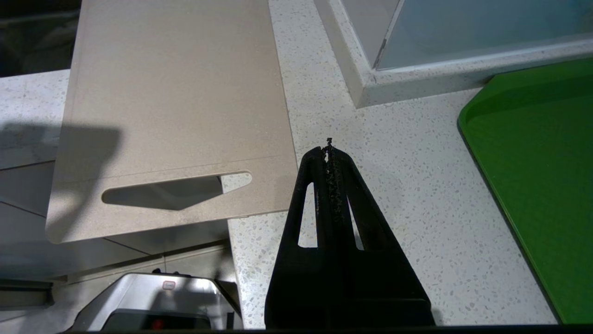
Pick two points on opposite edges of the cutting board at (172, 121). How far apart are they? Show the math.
Real span ≈ 25.2 cm
Edge pixels: (62, 121), (289, 121)
Span in the image = 289 - 62 = 227 px
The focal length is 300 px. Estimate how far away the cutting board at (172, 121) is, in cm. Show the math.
Distance = focal length · real span / span in the image = 300 · 25.2 / 227 = 33.3 cm
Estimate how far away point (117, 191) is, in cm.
30.2
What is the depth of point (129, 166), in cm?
30.7
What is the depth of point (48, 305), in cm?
86.0
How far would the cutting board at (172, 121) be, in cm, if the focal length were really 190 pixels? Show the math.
Distance = focal length · real span / span in the image = 190 · 25.2 / 227 = 21.1 cm
